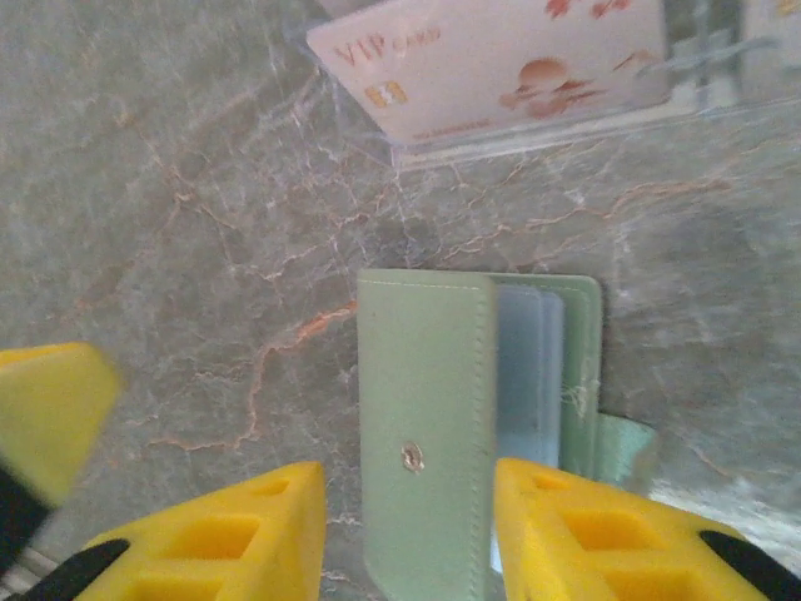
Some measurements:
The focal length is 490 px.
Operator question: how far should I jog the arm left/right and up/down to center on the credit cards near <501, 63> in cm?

right: 2.5 centimeters, up: 7.2 centimeters

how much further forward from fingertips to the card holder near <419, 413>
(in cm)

around 4.1 centimeters

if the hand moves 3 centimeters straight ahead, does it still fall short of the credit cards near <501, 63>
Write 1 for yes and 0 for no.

1

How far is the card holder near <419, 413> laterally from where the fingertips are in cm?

right: 0.4 centimeters

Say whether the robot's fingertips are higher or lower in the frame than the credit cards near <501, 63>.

lower

